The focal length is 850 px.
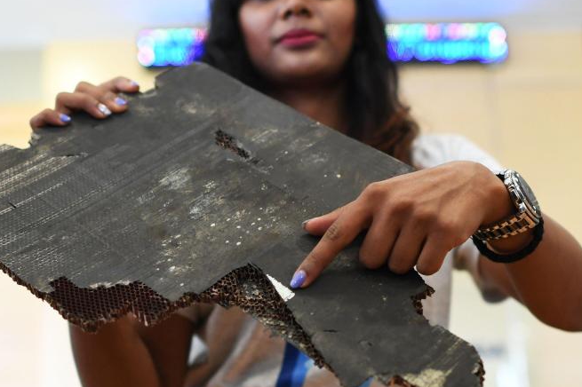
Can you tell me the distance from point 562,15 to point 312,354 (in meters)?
3.32

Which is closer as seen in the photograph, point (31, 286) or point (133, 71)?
point (31, 286)

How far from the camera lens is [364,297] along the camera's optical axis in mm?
655

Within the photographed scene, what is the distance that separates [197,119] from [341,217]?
0.27m

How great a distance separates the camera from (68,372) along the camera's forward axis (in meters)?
3.30

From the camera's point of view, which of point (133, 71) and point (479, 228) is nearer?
point (479, 228)

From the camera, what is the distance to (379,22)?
1373 mm

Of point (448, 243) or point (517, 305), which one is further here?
point (517, 305)

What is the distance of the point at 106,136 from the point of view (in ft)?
2.87

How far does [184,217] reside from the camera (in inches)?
29.7

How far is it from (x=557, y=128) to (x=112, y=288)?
313cm

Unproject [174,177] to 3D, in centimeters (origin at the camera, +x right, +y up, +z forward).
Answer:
(-11, 2, 81)

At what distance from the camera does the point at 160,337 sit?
110 centimetres

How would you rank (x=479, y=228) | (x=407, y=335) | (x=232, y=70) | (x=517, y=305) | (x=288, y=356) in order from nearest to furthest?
1. (x=407, y=335)
2. (x=479, y=228)
3. (x=288, y=356)
4. (x=232, y=70)
5. (x=517, y=305)

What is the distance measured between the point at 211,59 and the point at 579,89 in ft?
8.87

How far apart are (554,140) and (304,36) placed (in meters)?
2.59

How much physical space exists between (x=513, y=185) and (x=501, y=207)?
0.07 feet

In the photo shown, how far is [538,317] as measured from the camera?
1011 millimetres

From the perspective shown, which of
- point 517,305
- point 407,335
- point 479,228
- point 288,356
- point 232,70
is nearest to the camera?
point 407,335

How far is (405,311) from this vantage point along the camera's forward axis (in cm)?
64

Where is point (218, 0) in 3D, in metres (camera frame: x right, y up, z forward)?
(-0.11, 0.30, 1.32)

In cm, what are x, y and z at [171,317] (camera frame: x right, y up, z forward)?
(-15, -16, 111)

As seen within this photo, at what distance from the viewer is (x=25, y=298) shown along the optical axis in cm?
354
